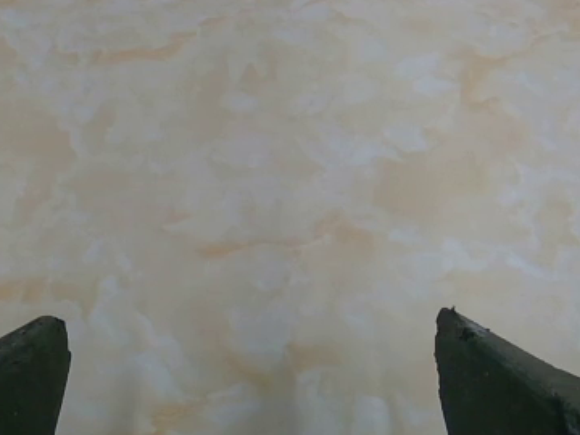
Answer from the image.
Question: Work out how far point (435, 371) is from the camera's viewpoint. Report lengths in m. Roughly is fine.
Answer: 0.23 m.

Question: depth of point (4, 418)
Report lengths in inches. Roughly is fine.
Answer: 4 in.

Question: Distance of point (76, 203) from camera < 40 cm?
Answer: Yes.

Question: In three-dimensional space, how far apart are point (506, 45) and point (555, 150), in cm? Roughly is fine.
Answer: 7 cm.

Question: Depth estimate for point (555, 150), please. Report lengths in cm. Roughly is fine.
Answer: 29 cm.

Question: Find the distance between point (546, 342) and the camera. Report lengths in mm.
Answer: 236 mm.

